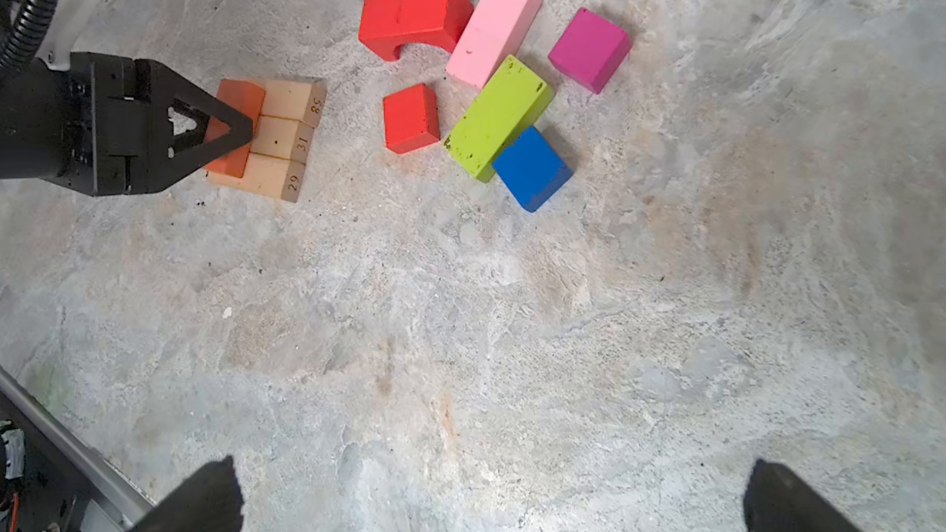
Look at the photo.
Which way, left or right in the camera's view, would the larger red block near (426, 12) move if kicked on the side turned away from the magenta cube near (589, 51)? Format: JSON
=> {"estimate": "right"}
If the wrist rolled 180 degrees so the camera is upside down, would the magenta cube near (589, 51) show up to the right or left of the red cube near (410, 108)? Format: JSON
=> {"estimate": "left"}
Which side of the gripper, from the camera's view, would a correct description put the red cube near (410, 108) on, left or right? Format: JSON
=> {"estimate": "left"}
